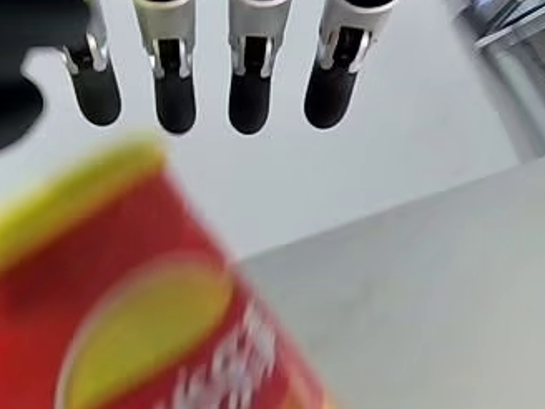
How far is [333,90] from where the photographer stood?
0.165m

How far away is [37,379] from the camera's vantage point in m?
0.088

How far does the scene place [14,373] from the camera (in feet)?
0.285

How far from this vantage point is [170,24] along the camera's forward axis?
0.143 m

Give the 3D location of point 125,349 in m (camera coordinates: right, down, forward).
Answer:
(-0.027, 0.026, 0.091)

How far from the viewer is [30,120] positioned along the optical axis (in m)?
0.058

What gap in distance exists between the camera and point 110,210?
0.091 m

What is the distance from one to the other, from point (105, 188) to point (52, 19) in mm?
41

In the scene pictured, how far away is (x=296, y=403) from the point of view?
0.101 metres

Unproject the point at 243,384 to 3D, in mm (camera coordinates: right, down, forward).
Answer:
(-6, 34, 97)

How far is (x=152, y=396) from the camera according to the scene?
9.2cm

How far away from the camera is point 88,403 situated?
0.295 feet

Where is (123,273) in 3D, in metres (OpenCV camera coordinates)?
(-0.027, 0.012, 0.092)

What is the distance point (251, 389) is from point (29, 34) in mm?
72
